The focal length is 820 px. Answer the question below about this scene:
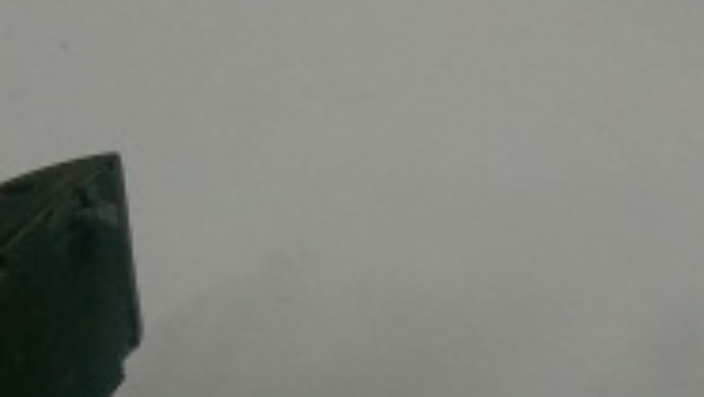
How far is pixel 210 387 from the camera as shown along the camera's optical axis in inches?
6.42

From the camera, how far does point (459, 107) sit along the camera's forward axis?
0.693 ft

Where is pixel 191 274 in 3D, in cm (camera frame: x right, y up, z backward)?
(-3.3, -1.6, -18.0)

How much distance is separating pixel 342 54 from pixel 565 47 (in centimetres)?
6.3

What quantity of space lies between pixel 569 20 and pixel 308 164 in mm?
93

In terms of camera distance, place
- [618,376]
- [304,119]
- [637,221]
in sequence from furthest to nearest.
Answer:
[304,119], [637,221], [618,376]

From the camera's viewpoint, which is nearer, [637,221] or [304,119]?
[637,221]

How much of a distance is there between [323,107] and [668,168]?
0.088 metres

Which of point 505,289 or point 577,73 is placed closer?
point 505,289

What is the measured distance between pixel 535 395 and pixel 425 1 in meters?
0.125

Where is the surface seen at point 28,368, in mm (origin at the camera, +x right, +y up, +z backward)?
(-28, -15, -77)

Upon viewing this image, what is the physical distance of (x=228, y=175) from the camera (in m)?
0.197

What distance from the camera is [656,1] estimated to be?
239 mm

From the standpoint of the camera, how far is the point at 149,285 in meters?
0.178

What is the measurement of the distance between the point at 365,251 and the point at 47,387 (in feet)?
0.352

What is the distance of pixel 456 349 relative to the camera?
0.167 metres

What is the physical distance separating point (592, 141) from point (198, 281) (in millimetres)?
101

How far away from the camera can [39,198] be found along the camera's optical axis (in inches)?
3.25

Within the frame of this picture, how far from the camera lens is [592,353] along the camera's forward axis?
0.542 ft

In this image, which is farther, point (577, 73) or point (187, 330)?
point (577, 73)

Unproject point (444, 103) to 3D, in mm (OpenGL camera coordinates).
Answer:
(25, 25, -212)

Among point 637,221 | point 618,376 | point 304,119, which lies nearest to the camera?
point 618,376

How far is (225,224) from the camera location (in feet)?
0.616
